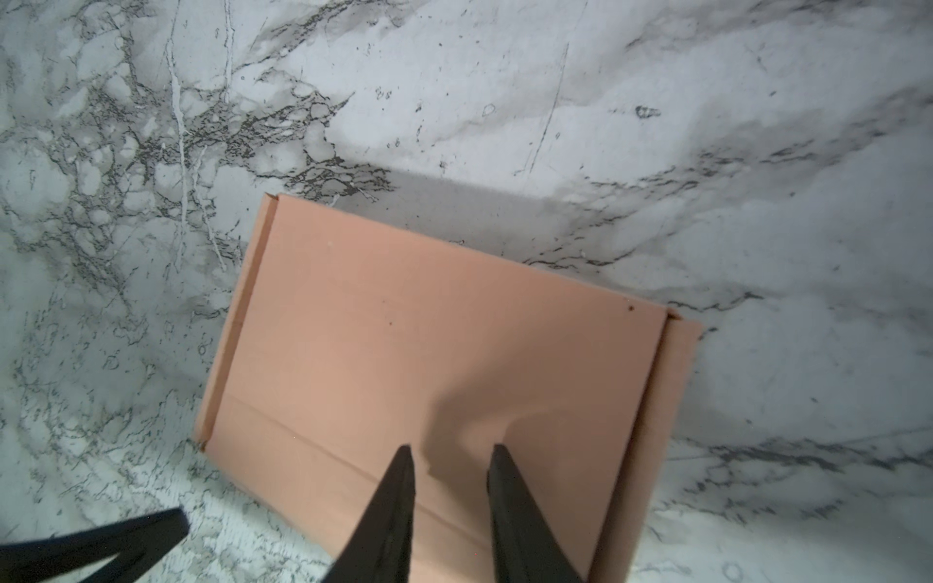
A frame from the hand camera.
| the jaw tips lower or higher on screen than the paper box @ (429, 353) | lower |
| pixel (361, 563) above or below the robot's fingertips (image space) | below |
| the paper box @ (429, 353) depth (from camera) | 100 mm |
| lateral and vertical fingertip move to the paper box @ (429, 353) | 8 mm left / 25 mm up |
